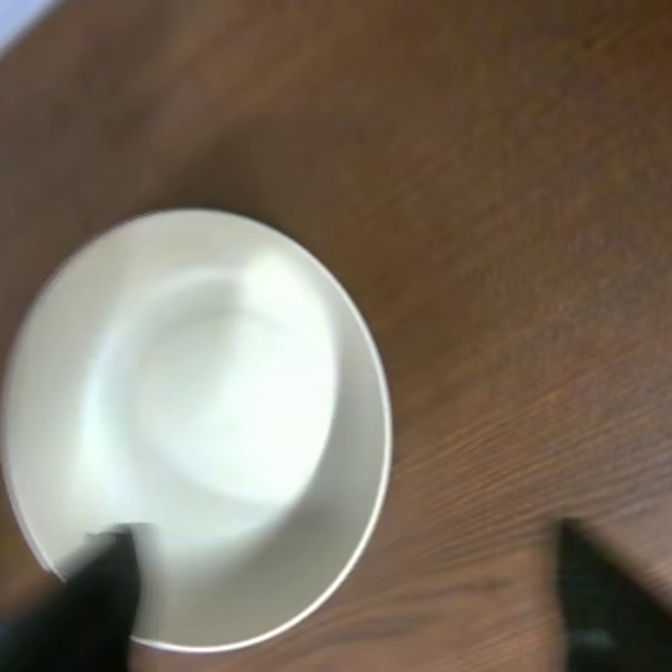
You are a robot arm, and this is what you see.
Relative to the gripper, the white bowl at (x=198, y=413) is on the left.
The white bowl at (x=198, y=413) lies ahead of the gripper tips, along the gripper axis, by 0.209m.
